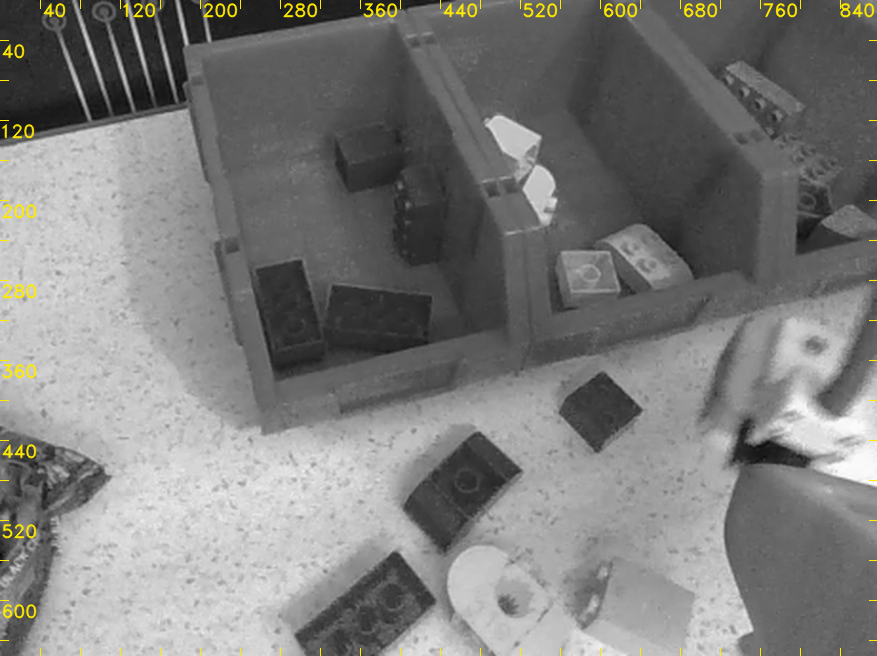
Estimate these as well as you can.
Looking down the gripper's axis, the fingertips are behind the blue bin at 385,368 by 25.4 cm.
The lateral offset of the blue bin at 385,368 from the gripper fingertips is 1.6 cm to the right.
